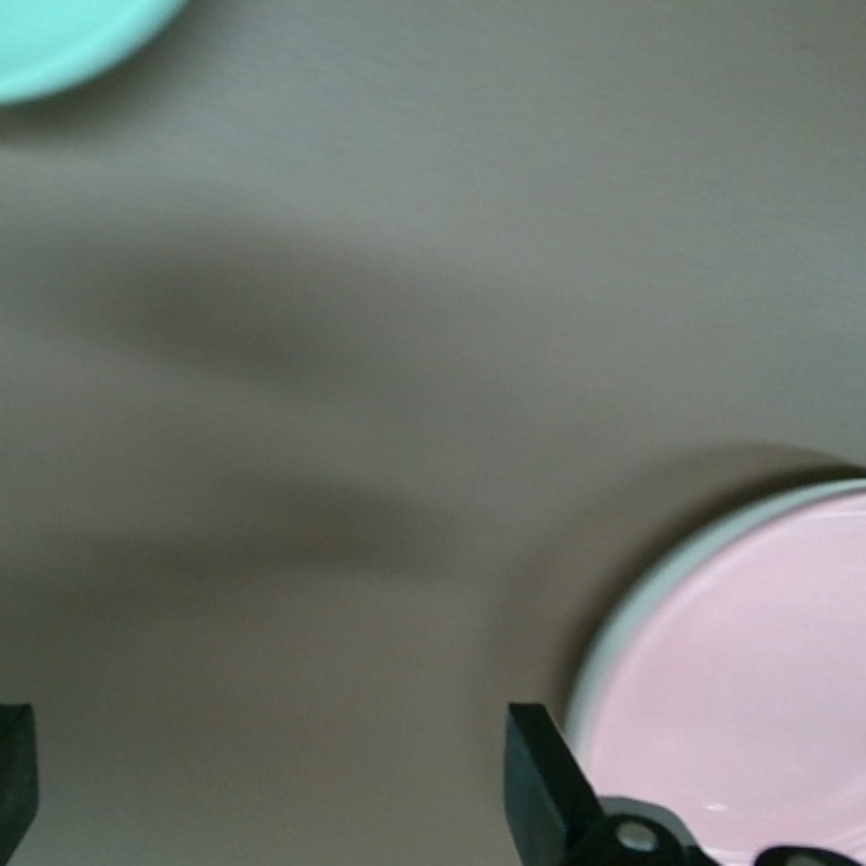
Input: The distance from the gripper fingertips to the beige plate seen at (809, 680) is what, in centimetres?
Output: ~24.3 centimetres.
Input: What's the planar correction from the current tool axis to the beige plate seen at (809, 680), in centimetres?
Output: 19.7 centimetres to the right / 4.9 centimetres down.
